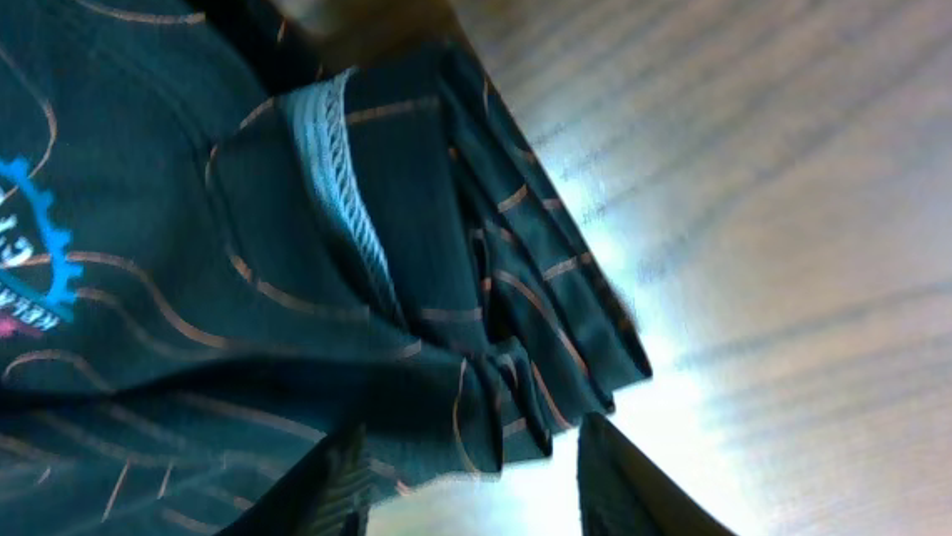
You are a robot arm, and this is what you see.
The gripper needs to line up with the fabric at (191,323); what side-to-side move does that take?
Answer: left 6.5 cm
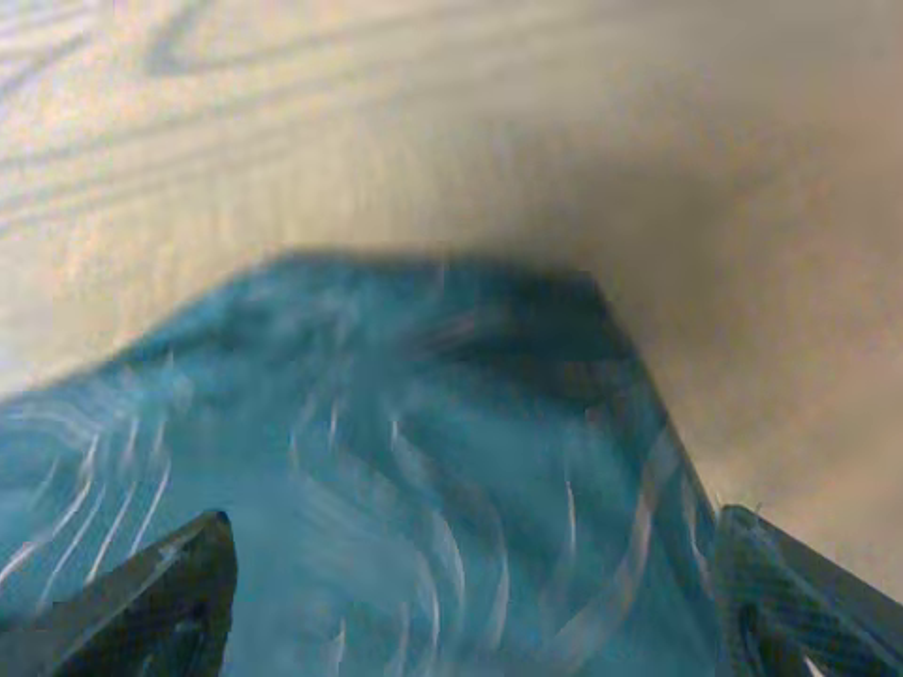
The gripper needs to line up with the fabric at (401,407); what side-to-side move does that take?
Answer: left 2.3 cm
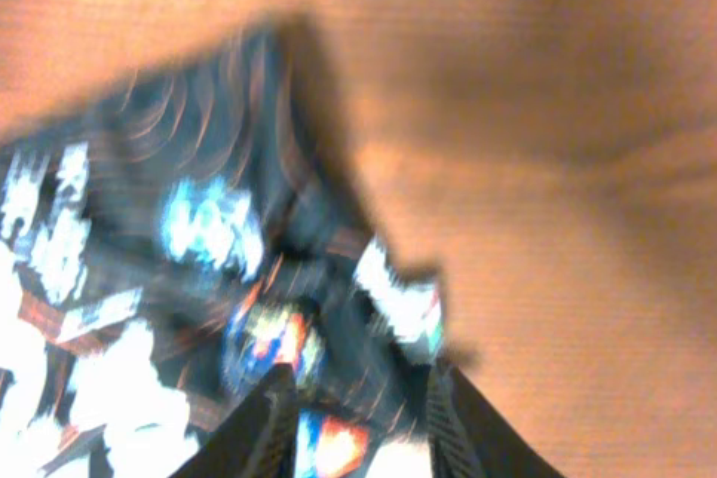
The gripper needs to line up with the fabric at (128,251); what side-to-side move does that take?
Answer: left 10.7 cm
